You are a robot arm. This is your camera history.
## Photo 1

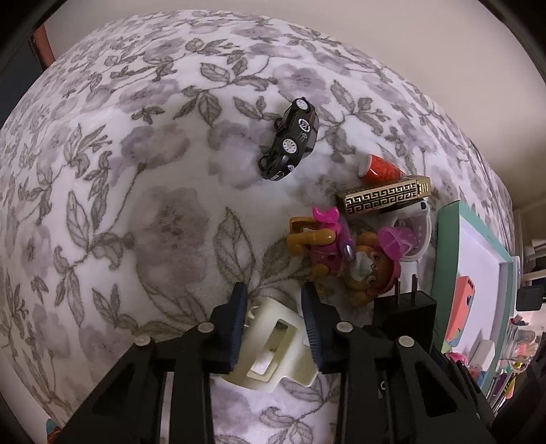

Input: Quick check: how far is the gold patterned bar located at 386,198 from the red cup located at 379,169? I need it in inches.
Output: 1.1 inches
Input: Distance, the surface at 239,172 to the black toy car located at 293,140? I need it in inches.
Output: 1.8 inches
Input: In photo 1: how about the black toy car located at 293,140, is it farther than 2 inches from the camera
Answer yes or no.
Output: yes
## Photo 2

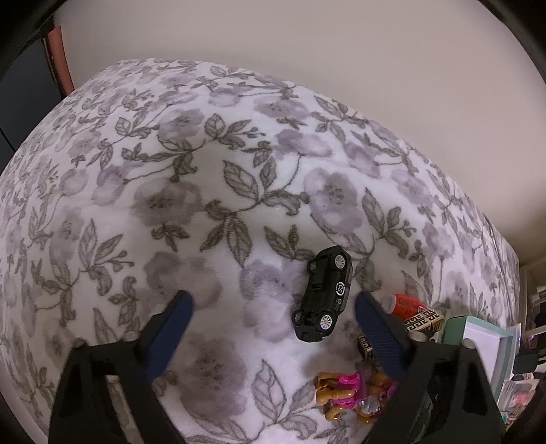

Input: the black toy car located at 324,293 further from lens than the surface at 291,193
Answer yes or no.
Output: no
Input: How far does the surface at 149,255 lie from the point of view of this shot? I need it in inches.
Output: 6.1 inches
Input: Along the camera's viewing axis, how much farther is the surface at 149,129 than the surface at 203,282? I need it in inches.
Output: 2.2 inches
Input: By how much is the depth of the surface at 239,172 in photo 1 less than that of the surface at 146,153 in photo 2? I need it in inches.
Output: 2.0 inches
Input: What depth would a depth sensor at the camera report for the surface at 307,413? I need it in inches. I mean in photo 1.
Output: 4.5 inches
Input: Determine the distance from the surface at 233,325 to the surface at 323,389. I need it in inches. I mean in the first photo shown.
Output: 4.0 inches
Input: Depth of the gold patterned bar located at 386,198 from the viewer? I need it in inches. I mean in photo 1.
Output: 5.2 inches
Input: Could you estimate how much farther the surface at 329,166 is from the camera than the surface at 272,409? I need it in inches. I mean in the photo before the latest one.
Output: 1.8 inches
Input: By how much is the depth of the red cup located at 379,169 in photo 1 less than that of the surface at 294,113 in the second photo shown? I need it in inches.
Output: 4.1 inches
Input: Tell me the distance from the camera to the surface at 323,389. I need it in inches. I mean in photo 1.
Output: 4.7 inches
